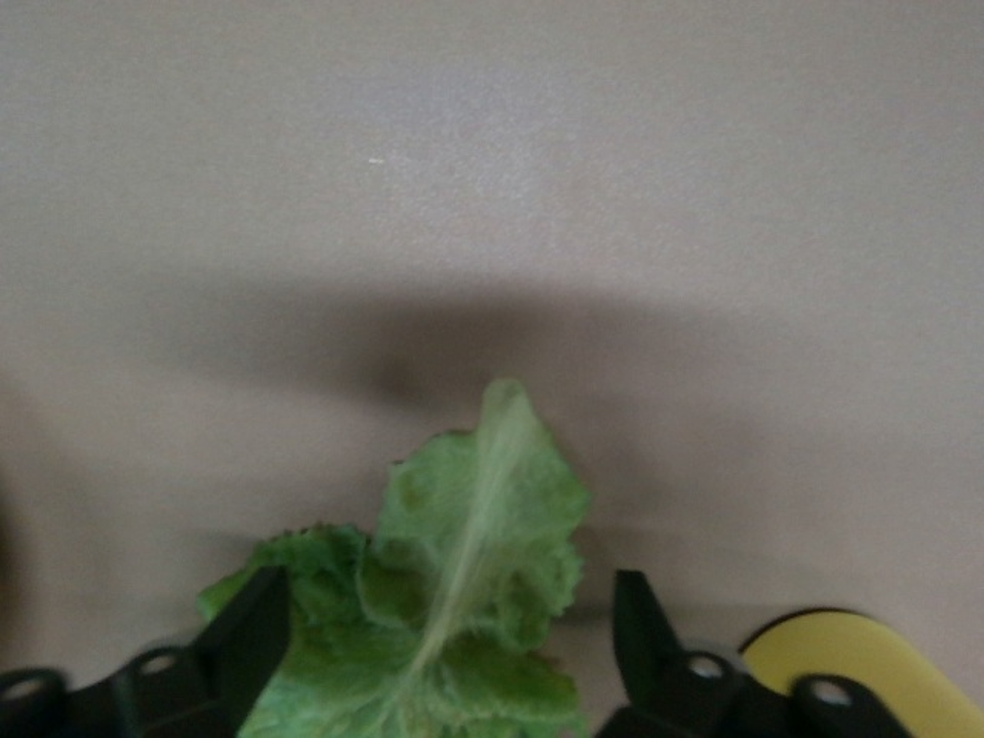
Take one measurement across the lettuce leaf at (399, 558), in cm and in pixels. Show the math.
Actual size ≈ 9.7 cm
Endpoints: (249, 558), (578, 558)
Size in pixels = 578 - 249 = 329 px
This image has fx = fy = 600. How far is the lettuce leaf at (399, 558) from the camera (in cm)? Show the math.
Distance = focal length · actual size / size in pixels = 600 · 9.7 / 329 = 17.7 cm
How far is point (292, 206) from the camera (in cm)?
16.0
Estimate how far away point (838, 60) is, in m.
0.153
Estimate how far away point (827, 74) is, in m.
0.154
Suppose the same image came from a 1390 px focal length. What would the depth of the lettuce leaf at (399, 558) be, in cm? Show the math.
Distance = focal length · actual size / size in pixels = 1390 · 9.7 / 329 = 41.0 cm
